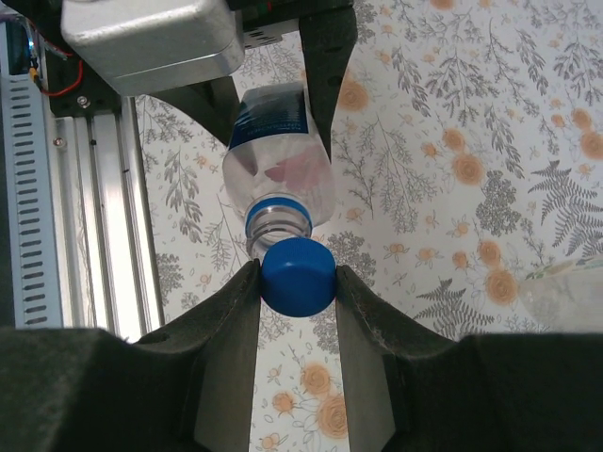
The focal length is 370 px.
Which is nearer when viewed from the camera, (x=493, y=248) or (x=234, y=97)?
(x=234, y=97)

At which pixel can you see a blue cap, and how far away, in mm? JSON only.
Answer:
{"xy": [298, 275], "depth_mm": 134}

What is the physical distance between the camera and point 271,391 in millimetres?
366

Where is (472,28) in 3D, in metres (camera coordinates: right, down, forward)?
(0.239, -0.277, 0.518)

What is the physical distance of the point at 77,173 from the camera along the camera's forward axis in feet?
1.284

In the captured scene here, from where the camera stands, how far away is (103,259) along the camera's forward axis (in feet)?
1.230

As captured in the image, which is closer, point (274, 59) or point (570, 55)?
point (274, 59)

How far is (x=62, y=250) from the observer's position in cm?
37.1

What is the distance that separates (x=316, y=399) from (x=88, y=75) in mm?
426

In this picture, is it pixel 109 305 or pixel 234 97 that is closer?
pixel 234 97

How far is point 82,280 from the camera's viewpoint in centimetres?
36.7

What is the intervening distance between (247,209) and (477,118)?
421 millimetres

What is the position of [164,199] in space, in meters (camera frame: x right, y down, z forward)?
(-0.150, -0.027, 0.398)

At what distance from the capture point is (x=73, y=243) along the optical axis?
374 mm

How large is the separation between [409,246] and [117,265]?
1.033 ft

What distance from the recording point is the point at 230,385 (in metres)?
0.084

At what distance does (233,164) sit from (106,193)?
0.274 m

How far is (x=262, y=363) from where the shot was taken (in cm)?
37.1
